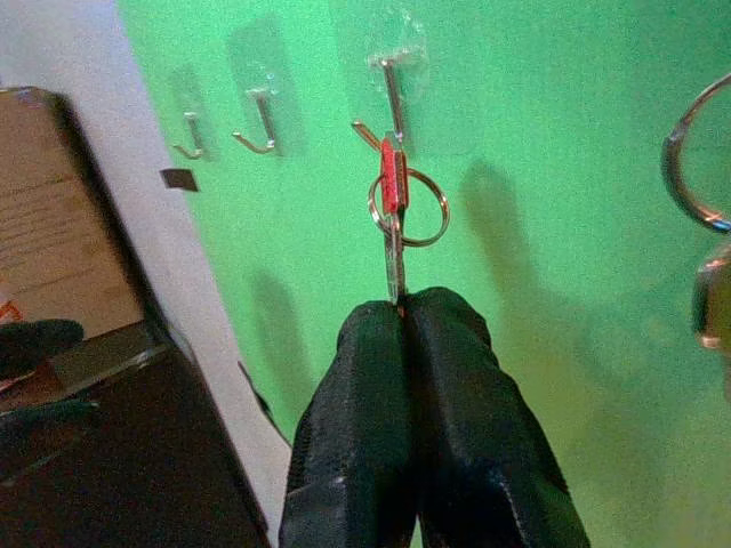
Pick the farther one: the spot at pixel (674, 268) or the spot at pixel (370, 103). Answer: spot at pixel (370, 103)
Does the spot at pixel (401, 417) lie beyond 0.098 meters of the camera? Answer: no
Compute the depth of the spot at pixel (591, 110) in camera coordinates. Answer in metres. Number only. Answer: 0.102
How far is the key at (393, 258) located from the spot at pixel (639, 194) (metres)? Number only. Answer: 0.056
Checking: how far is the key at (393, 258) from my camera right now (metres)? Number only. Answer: 0.108
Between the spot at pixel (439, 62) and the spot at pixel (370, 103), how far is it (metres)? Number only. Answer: 0.034
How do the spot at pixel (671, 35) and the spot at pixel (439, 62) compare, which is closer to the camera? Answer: spot at pixel (671, 35)
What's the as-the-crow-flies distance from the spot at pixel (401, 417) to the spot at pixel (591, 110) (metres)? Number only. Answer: 0.082
